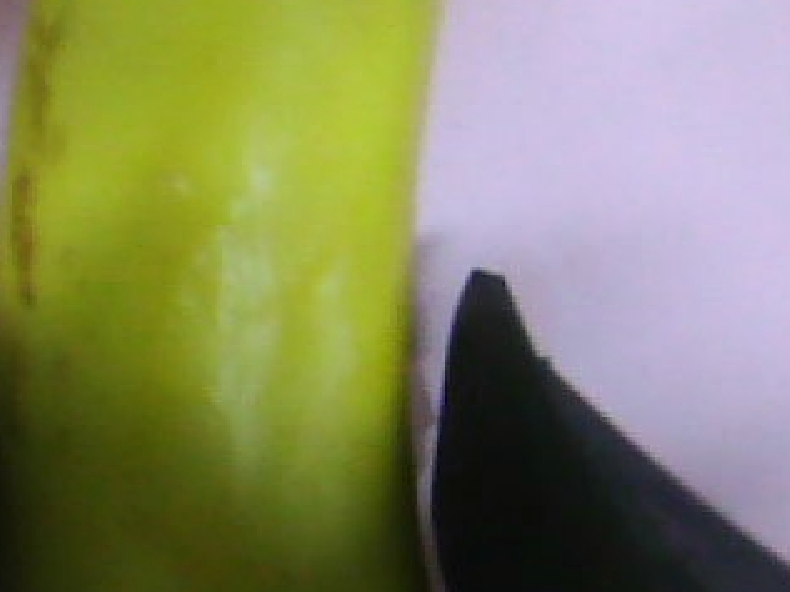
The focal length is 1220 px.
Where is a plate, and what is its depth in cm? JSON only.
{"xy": [733, 131], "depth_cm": 15.2}
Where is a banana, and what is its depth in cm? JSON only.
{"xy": [206, 565], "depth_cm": 9.8}
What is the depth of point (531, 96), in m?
0.148
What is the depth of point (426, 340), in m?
0.143
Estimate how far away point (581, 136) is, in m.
0.149
